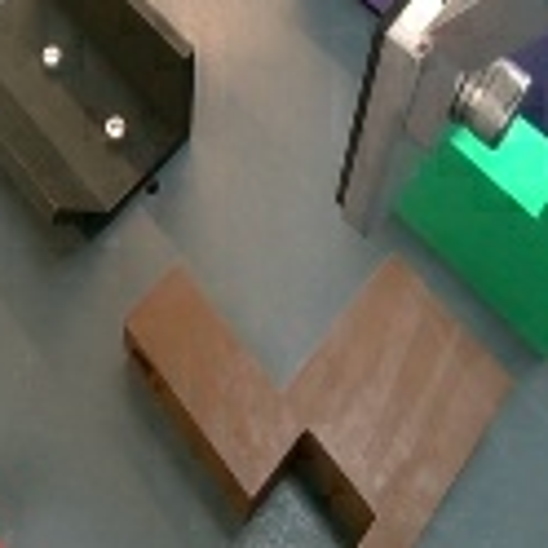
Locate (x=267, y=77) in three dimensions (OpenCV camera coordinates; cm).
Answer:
(-0.4, -7.9, 36.6)

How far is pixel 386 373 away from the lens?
28.0cm

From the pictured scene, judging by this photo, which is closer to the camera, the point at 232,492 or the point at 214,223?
the point at 232,492

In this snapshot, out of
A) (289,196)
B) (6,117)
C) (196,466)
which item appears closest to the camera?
(196,466)

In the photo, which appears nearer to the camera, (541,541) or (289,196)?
(541,541)

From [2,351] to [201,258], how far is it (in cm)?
9.5

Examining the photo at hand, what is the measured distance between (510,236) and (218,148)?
13.7 cm

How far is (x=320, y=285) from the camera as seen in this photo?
1.066ft

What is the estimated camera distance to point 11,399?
287mm

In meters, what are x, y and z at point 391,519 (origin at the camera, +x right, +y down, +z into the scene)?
(0.040, 0.065, 0.261)

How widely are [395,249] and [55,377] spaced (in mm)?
163

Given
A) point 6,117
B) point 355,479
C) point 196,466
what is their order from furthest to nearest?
1. point 6,117
2. point 196,466
3. point 355,479

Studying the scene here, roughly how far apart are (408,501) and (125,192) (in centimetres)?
15.9

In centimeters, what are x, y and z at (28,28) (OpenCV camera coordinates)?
(-13.3, -9.9, 35.3)

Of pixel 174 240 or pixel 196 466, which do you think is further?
pixel 174 240

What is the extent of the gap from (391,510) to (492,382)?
58 millimetres

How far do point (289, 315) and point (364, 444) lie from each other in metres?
0.064

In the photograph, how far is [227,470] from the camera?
0.858ft

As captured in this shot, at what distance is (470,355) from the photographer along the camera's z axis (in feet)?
0.942

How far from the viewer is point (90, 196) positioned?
31.5cm

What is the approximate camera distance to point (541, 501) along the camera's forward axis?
0.992 feet

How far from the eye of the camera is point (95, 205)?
312mm

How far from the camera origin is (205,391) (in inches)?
10.54
